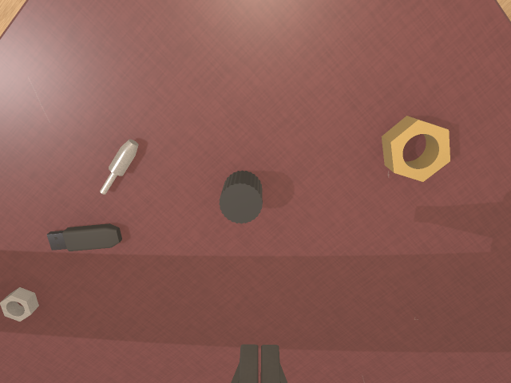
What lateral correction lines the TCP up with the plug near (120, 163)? 8.4cm left.
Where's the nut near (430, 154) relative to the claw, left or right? Right.
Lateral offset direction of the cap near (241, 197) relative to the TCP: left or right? Left.
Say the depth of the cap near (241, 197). 20.5cm.
